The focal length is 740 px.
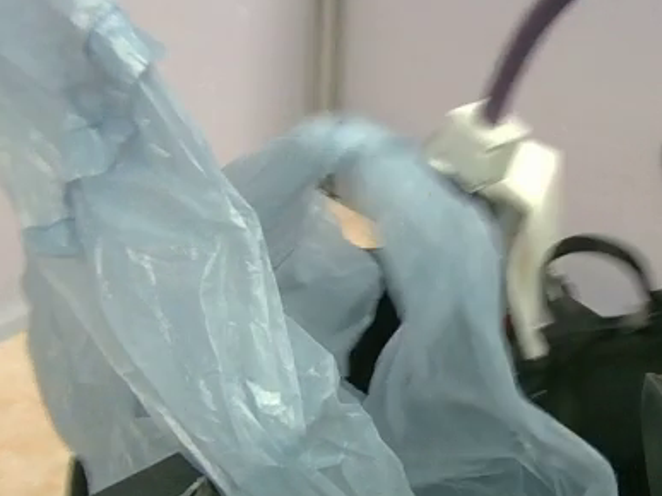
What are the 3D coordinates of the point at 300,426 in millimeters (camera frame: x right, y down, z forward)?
(-4, 26, 110)

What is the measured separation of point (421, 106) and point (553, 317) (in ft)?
2.08

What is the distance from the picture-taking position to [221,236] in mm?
119

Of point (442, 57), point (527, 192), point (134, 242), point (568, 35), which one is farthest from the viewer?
point (442, 57)

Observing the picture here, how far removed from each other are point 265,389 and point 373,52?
0.79m

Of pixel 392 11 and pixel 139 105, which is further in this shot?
pixel 392 11

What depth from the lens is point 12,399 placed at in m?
0.65

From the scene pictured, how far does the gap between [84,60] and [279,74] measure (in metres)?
0.76

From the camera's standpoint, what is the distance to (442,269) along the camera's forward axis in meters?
0.17

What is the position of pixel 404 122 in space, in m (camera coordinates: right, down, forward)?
(0.088, -0.146, 0.872)

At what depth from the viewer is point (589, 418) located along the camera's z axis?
0.714 ft

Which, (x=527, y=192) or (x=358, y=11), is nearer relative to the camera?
(x=527, y=192)

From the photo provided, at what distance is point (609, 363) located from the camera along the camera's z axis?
0.725 feet

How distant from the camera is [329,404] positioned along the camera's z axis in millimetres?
115

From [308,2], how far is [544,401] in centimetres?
71.5

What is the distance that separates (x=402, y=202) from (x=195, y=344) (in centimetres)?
7.7

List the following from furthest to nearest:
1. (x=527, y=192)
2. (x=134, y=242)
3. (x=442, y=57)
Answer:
(x=442, y=57)
(x=527, y=192)
(x=134, y=242)

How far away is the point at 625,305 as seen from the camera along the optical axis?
0.74m

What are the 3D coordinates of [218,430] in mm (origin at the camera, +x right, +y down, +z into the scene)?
(-15, 25, 106)

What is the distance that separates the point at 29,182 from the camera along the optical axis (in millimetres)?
126

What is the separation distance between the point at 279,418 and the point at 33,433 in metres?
0.57

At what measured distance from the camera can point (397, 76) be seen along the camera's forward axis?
85.2 centimetres
